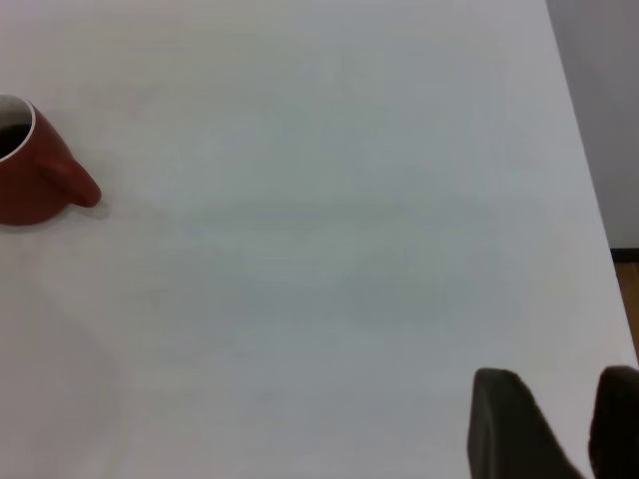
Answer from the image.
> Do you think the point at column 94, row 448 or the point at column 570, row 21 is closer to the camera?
point at column 94, row 448
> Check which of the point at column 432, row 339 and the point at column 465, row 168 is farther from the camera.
point at column 465, row 168
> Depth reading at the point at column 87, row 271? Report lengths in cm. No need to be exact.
53
